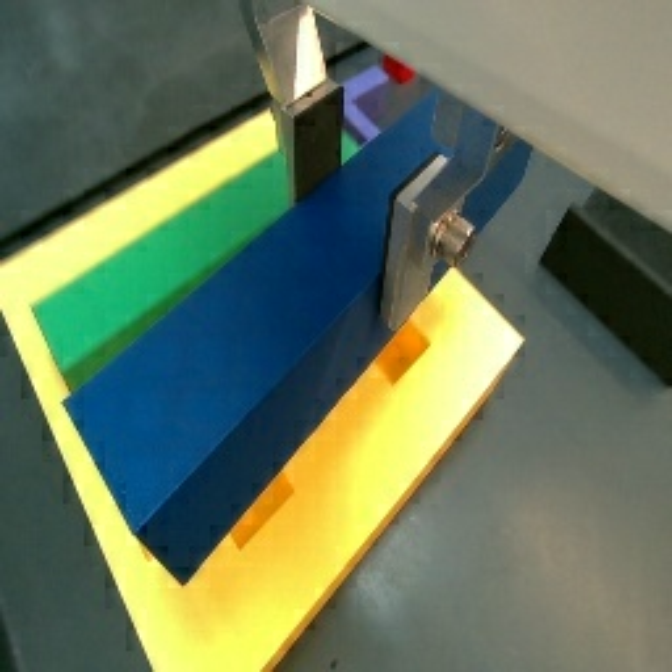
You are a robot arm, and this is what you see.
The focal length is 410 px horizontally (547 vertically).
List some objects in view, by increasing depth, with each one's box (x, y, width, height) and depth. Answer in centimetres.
- green block: [34, 152, 255, 239], 20.1 cm
- yellow board: [0, 116, 522, 556], 20.5 cm
- black block: [541, 192, 131, 194], 30.2 cm
- purple plastic part: [344, 66, 44, 78], 36.7 cm
- red block: [383, 55, 32, 29], 46.2 cm

